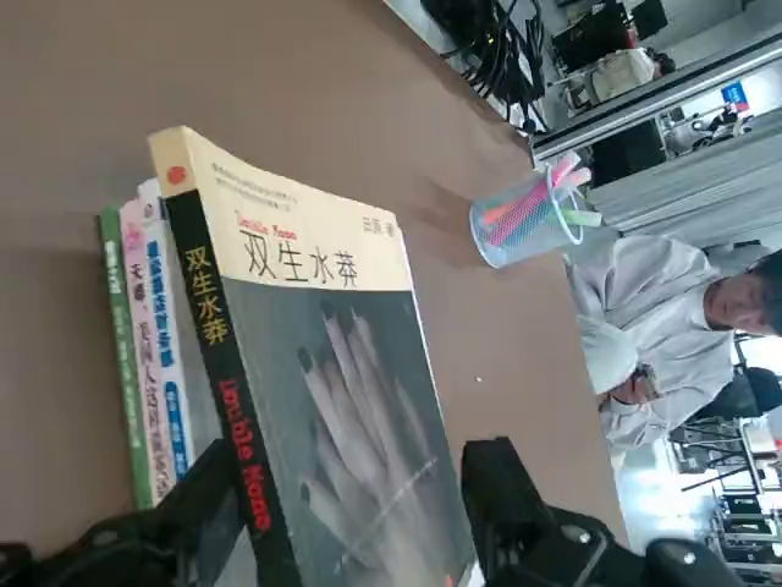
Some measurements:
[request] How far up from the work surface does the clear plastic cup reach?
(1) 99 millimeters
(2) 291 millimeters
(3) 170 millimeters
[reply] 1
